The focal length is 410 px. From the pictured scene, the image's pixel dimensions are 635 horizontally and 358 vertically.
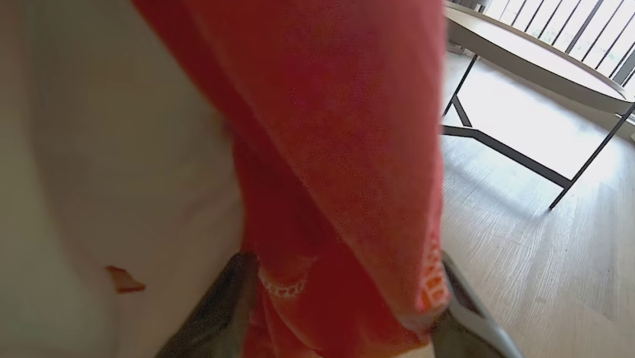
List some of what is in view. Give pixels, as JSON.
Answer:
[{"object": "red cloth", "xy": [319, 65]}]

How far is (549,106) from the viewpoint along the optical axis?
2.740 metres

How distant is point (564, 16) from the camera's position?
293.5 centimetres

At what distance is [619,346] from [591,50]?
274.2cm

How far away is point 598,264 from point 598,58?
2365 mm

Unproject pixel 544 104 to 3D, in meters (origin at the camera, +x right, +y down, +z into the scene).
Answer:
(1.544, -0.504, 2.700)

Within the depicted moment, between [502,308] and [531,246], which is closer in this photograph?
[502,308]

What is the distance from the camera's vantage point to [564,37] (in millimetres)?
2983

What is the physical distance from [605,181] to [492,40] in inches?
48.69

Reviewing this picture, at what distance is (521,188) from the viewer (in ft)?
5.001

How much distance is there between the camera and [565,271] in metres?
1.150

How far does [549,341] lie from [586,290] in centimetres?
32.2

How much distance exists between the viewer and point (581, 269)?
1186 millimetres

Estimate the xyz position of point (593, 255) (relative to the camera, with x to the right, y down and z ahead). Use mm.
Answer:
(909, 251, 1277)

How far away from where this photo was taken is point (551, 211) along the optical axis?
1.448 m

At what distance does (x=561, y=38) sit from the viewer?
2.988 metres
